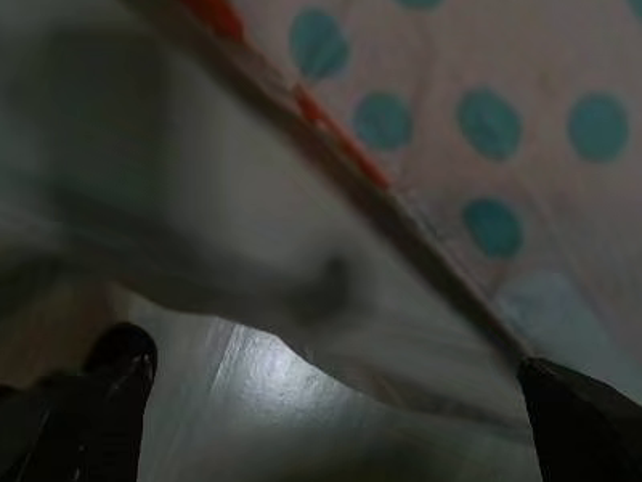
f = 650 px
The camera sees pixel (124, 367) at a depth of 10 centimetres.
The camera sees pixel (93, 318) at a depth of 60 centimetres.
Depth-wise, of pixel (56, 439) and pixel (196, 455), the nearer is pixel (56, 439).
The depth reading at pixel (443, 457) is 64 centimetres.
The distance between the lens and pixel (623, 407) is 9 centimetres.
